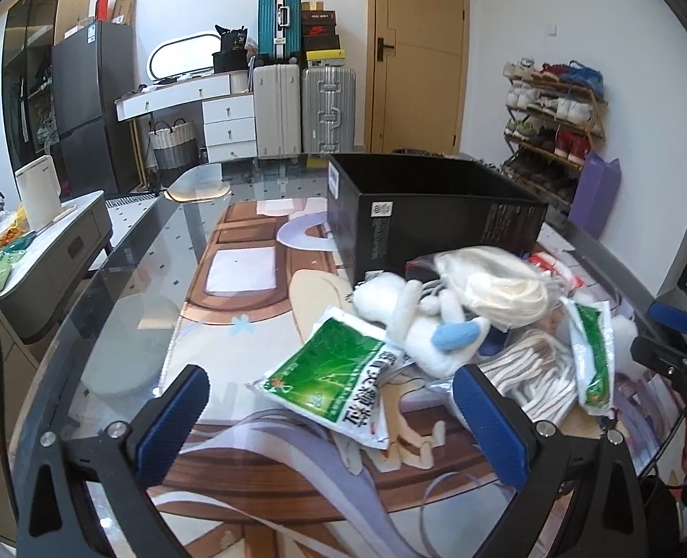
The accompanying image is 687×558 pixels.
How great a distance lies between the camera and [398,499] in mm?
99

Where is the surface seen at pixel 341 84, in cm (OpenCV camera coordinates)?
(-0.1, -122.5, 153.9)

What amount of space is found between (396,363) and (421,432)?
1.58 inches

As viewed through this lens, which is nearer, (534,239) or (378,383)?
(378,383)

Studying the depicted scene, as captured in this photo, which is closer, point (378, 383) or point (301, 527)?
point (301, 527)

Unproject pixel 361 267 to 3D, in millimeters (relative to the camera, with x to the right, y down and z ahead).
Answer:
(12, -8, 202)

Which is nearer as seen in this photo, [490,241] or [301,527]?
[301,527]

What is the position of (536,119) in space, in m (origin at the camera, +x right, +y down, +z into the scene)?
(1.234, -1.015, 1.341)

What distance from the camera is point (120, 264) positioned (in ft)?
0.771

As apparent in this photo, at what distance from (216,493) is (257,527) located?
0.024m

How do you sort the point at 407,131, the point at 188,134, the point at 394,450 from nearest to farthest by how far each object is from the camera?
the point at 394,450 → the point at 188,134 → the point at 407,131

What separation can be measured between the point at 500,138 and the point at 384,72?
1071 mm

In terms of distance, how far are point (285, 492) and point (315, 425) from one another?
0.038 metres

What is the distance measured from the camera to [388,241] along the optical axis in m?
0.193

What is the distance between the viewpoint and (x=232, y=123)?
5.242 ft

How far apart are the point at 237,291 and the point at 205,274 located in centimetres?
4.0

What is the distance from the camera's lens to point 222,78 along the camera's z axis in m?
1.389

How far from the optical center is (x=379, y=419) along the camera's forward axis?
0.119 m

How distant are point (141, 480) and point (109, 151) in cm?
229.2

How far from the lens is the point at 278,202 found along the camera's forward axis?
0.346 metres

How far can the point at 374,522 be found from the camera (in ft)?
0.297

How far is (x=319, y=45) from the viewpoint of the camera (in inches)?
57.30

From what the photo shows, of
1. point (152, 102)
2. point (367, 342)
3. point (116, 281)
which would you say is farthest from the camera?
point (152, 102)
